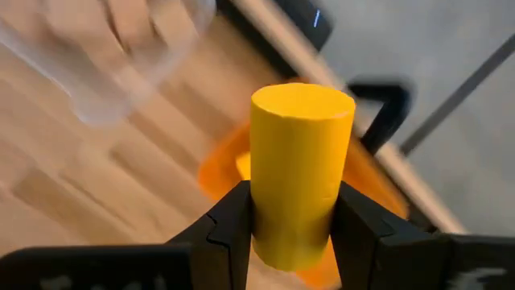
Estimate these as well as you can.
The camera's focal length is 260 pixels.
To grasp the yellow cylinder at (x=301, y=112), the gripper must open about 2.7 cm.
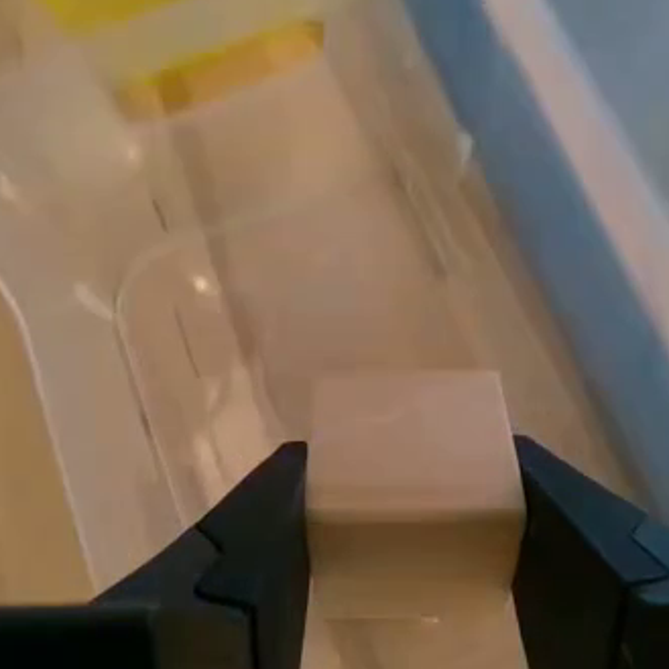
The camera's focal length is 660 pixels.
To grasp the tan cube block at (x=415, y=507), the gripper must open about 2.9 cm.
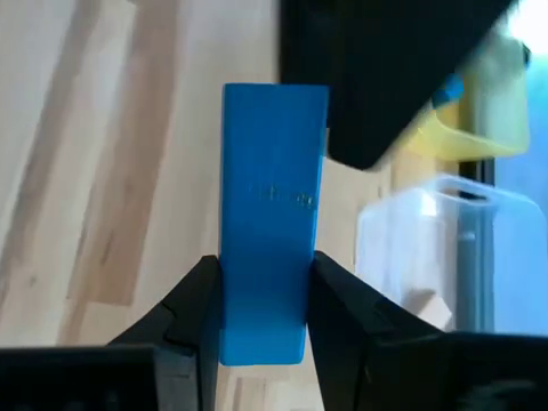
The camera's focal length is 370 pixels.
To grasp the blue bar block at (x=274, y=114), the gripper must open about 2.3 cm.
